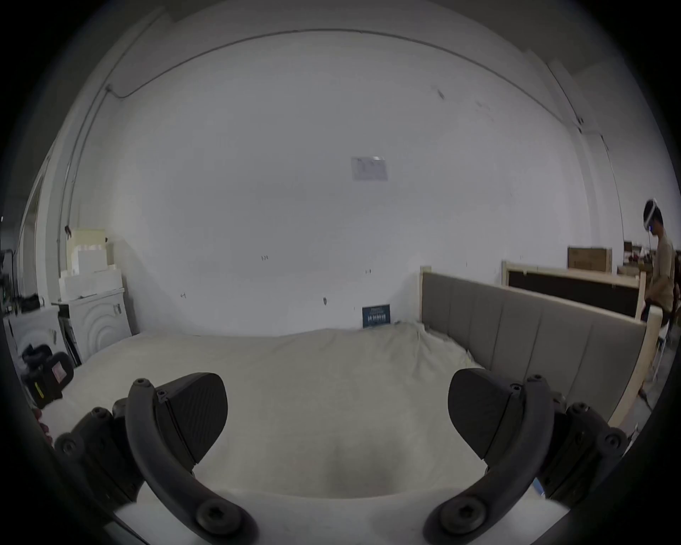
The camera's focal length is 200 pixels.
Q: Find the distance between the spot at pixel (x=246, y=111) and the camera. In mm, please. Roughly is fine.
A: 1011 mm
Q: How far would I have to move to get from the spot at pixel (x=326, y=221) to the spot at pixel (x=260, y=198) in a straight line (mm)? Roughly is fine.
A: 427 mm
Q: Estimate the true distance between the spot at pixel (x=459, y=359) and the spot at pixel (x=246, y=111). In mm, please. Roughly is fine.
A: 1875 mm
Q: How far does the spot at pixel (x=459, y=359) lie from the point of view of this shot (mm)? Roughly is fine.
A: 638 mm
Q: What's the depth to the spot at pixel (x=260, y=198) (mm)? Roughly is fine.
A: 1099 mm
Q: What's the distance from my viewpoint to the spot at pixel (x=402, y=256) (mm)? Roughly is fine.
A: 1215 mm
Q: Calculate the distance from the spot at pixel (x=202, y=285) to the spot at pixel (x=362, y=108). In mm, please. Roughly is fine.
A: 1600 mm
